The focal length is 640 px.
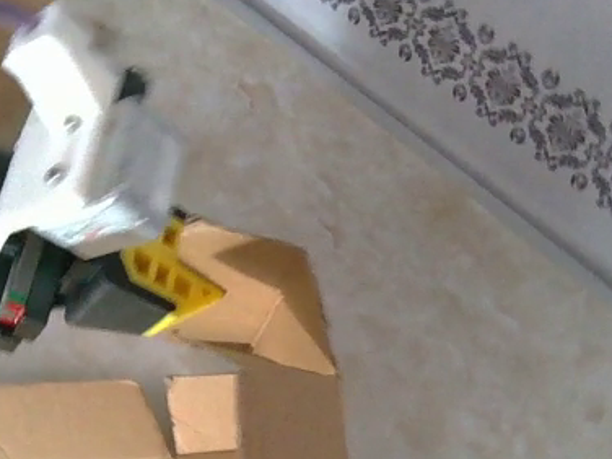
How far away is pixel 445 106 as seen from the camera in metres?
0.56

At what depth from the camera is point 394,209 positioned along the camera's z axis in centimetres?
51.5

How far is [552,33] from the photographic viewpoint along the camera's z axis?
0.46 metres

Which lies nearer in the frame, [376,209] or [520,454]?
[520,454]

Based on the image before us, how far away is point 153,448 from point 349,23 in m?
0.40

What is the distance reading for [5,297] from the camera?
224 mm

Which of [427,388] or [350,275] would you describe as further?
[350,275]

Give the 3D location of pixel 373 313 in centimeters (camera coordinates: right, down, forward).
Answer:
(4.8, 6.0, 45.7)

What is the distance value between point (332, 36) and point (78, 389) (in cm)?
38.8

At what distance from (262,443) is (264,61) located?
0.45 meters

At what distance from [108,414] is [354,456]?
157 millimetres

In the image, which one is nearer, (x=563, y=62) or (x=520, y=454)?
(x=520, y=454)

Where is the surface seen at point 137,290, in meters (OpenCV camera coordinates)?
(-0.069, 0.025, 0.261)

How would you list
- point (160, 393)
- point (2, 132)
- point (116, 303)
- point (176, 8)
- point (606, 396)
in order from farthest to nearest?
point (176, 8)
point (2, 132)
point (606, 396)
point (160, 393)
point (116, 303)

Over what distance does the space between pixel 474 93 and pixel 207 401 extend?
0.32 metres

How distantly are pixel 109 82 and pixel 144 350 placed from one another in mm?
252

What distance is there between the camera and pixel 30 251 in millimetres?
232

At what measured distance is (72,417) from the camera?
0.39 m

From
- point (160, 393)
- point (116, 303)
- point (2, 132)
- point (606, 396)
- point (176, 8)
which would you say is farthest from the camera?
point (176, 8)

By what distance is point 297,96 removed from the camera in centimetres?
57.7

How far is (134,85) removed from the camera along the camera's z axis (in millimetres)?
211

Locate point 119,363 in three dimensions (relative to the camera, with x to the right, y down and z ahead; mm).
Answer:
(-122, 88, 411)

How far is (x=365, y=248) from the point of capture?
48.9cm
